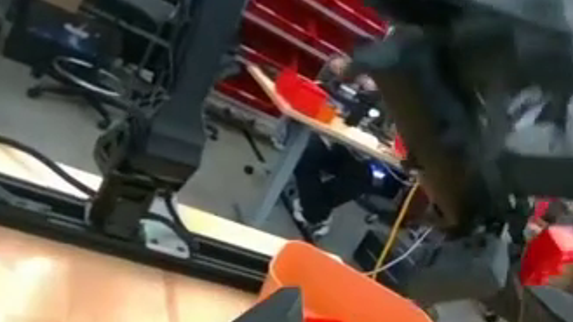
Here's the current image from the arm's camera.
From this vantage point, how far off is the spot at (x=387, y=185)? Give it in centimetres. 343.9 centimetres.
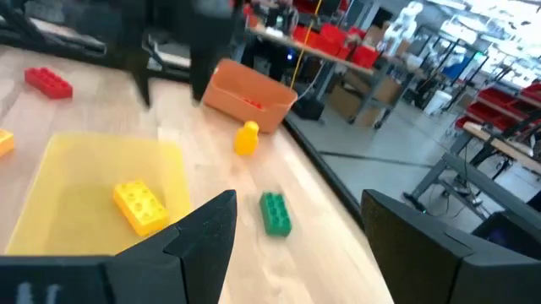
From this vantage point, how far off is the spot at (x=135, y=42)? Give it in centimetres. 23.6 centimetres.
